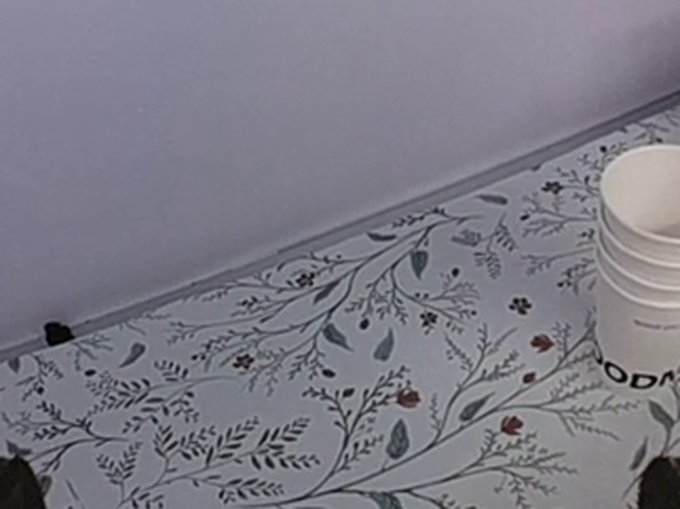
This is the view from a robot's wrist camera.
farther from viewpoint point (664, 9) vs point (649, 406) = point (664, 9)
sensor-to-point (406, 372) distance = 511 millimeters
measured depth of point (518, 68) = 629 millimeters
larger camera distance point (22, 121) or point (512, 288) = point (512, 288)
